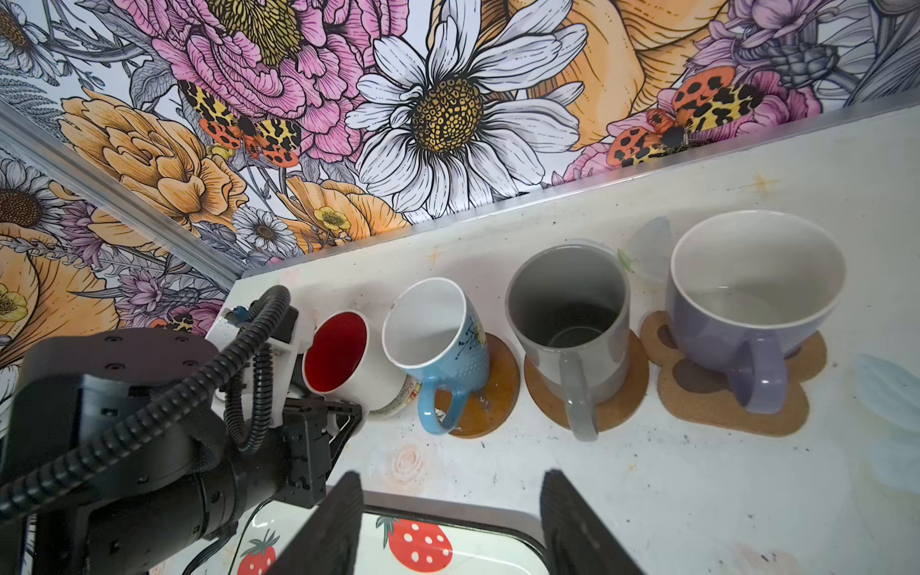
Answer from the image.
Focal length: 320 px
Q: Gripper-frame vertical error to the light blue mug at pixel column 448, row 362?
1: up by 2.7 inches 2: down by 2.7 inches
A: 2
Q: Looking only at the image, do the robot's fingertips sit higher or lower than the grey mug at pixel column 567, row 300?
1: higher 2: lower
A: 2
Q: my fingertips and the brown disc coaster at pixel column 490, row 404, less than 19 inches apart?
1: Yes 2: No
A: 1
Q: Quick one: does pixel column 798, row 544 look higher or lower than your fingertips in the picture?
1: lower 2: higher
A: 1
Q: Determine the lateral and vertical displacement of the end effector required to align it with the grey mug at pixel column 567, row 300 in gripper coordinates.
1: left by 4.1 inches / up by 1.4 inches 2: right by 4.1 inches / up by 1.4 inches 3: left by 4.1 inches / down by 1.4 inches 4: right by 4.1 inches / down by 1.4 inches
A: 4
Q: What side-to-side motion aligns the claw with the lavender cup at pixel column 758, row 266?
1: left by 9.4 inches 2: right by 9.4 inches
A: 2
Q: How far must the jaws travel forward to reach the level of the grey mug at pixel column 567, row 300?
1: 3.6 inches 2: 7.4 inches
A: 2
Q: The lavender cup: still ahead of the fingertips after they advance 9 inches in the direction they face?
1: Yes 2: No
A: 2
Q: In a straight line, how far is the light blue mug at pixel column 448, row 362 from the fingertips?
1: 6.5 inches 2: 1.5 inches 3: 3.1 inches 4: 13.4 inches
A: 1
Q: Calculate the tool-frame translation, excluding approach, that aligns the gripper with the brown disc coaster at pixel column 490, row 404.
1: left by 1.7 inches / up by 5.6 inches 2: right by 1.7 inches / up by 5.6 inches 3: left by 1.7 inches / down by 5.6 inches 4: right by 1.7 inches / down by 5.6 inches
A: 4
